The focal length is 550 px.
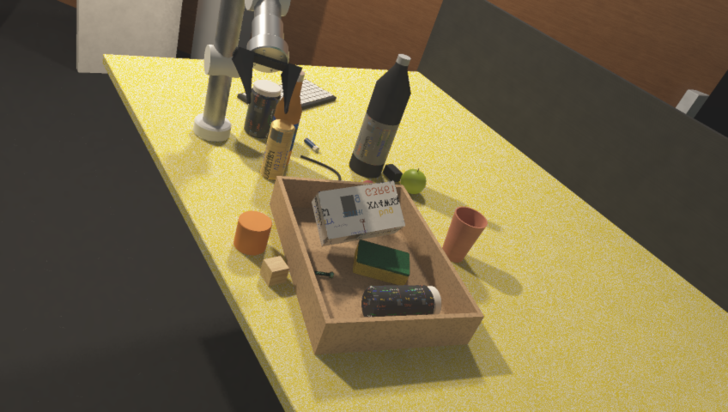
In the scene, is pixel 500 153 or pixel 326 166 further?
pixel 500 153

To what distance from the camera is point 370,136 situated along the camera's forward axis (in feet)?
4.365

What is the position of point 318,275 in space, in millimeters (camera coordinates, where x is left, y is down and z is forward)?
(85, 130, 1029)

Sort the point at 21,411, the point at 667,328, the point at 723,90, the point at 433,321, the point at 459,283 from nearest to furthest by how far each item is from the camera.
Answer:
the point at 433,321
the point at 459,283
the point at 667,328
the point at 21,411
the point at 723,90

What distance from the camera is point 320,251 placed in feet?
3.590

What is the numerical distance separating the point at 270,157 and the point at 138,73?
54.1cm

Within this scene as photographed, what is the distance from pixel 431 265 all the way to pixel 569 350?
31.7 centimetres

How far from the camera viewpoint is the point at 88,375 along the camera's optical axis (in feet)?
5.545

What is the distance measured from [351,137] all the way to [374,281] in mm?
589

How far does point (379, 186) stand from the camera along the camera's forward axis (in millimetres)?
1081

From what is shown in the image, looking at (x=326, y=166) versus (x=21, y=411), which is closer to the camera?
(x=326, y=166)

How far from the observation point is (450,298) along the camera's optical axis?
1.051 meters

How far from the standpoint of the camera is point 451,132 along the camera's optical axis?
179.4 cm

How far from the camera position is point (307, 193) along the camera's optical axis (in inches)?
46.34

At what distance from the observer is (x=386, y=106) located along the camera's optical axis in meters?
1.281

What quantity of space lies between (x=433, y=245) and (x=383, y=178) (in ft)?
1.139

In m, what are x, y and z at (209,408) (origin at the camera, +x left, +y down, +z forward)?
(0.487, 0.639, 1.719)
